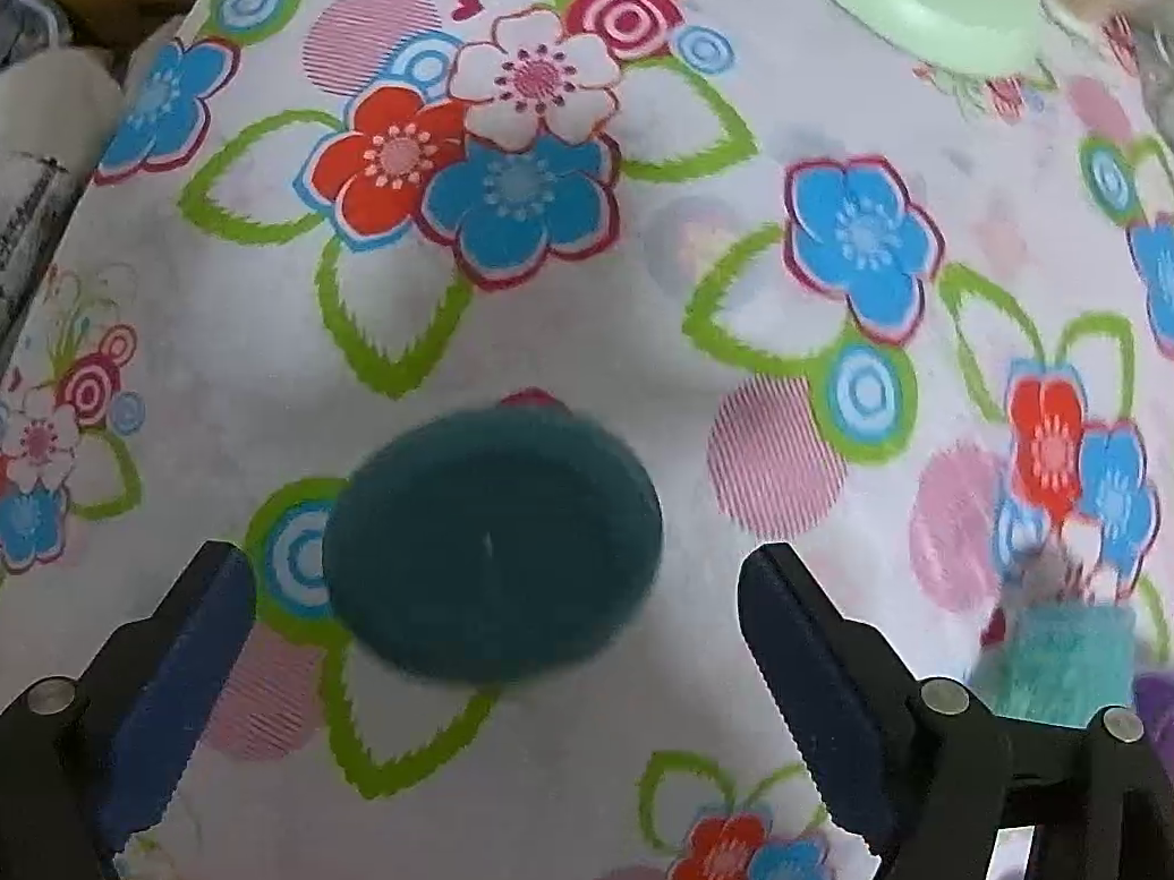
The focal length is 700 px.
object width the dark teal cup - 2.5 in.
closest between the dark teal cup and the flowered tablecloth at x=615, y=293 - The dark teal cup.
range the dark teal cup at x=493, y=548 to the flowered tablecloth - 5.7 in.
